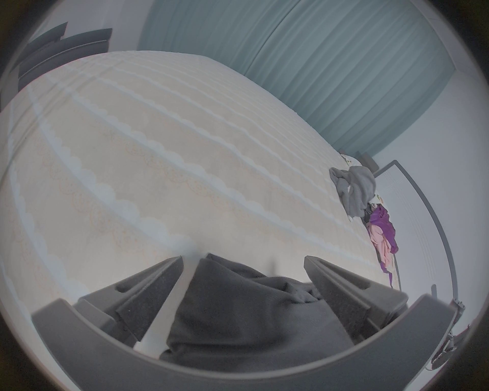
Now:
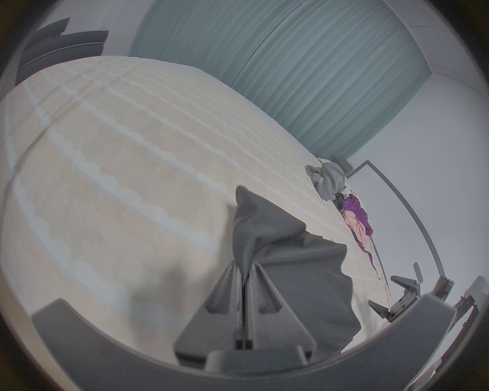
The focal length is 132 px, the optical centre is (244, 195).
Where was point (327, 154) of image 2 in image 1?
[351, 150]
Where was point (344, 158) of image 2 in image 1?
[370, 156]
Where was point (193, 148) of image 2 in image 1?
[149, 169]
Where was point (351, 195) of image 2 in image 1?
[379, 206]
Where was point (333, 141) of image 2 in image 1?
[358, 136]
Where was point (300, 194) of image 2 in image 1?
[322, 216]
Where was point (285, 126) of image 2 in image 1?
[306, 118]
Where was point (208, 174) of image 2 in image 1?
[164, 217]
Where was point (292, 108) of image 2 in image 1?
[313, 98]
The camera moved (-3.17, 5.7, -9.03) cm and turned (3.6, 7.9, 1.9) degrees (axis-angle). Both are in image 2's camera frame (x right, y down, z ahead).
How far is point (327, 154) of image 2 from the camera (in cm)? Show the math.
In image 1: (351, 150)
Lens distortion: too large to triangulate
Depth ≈ 153.5 cm
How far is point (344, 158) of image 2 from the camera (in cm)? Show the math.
In image 1: (370, 156)
Lens distortion: too large to triangulate
Depth ≈ 150.3 cm
